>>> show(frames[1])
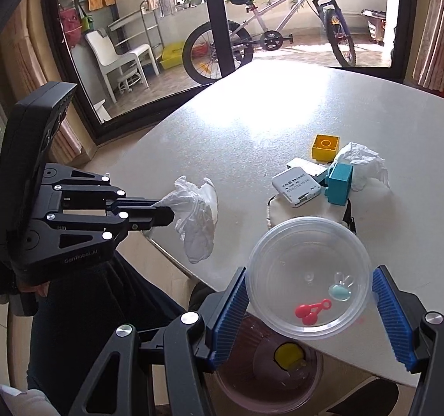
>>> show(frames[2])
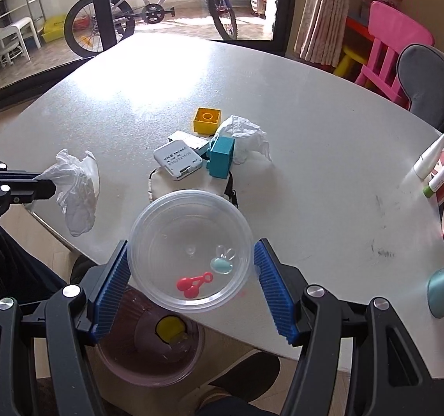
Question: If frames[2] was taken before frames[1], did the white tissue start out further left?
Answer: yes

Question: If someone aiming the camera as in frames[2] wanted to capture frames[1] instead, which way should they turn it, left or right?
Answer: left

